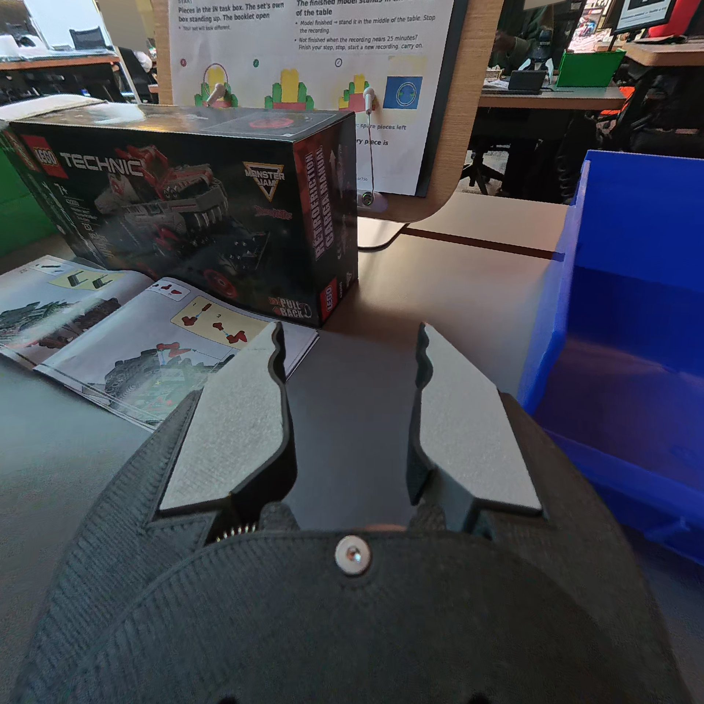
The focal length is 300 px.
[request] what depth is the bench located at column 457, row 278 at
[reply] 31.5 cm.
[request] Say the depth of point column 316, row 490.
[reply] 17.1 cm.
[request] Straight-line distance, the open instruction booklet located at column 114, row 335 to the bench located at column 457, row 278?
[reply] 32.4 cm.
